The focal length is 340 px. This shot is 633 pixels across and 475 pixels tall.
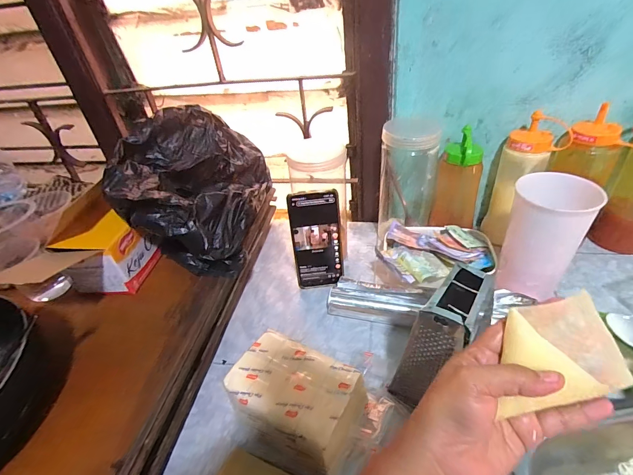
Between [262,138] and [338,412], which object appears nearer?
[338,412]

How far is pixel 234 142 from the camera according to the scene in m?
0.616

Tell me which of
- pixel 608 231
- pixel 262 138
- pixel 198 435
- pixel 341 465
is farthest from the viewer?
pixel 262 138

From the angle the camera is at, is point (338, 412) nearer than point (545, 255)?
Yes

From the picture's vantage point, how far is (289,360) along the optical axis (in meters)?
0.381

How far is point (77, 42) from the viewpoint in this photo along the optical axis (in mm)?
578

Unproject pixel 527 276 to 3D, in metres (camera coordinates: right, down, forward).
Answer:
(0.282, 0.052, 0.453)

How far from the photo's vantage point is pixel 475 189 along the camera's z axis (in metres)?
0.572

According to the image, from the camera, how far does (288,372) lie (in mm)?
371

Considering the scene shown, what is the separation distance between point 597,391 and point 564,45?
474 millimetres

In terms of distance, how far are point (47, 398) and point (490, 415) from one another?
41.9cm

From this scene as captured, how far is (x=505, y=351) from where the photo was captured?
247mm

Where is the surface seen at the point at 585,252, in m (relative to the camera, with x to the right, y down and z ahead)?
(0.468, 0.026, 0.590)

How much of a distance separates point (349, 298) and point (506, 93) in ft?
1.311

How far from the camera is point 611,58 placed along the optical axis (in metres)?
0.473

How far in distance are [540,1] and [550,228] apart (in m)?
0.302

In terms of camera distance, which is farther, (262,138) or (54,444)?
(262,138)

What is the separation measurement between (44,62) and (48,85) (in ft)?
0.161

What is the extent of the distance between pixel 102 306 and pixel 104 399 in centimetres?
16.3

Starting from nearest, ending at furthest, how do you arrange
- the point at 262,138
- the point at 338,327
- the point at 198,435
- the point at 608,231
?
the point at 198,435 < the point at 338,327 < the point at 608,231 < the point at 262,138

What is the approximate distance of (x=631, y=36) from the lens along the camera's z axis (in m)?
0.455

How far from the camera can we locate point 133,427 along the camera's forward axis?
0.332m

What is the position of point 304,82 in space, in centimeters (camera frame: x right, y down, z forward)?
(-2.1, -28.7, 62.7)
